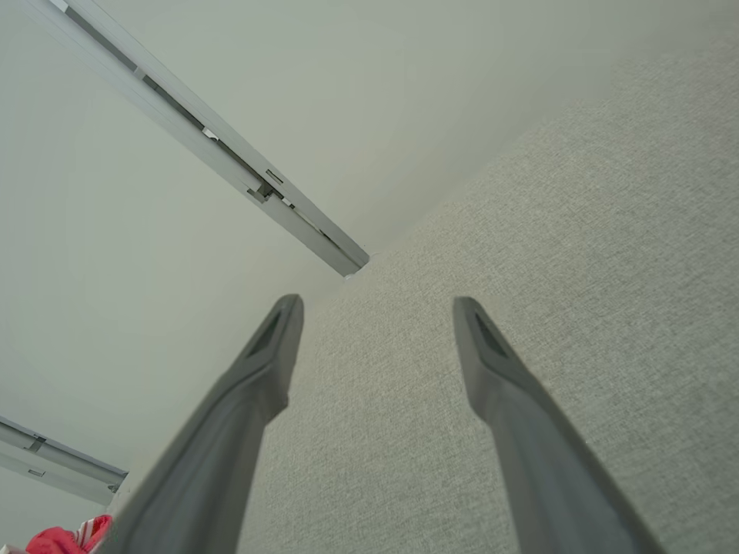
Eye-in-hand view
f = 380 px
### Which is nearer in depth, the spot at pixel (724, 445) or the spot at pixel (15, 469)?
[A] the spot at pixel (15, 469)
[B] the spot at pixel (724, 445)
B

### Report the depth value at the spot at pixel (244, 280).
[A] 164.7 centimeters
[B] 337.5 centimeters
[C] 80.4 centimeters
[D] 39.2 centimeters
C

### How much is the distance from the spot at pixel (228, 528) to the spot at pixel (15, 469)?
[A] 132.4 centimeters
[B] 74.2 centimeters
A

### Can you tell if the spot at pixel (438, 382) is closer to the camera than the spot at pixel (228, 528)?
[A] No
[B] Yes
A

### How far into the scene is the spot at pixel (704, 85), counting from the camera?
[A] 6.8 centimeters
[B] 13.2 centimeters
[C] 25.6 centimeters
C

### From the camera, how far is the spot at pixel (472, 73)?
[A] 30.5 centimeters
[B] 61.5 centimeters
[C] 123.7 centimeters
B

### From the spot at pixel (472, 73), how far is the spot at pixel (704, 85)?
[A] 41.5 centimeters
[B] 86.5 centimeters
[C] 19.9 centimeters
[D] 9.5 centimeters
A

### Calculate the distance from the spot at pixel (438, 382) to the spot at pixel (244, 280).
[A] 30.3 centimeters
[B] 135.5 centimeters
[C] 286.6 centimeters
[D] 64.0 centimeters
D

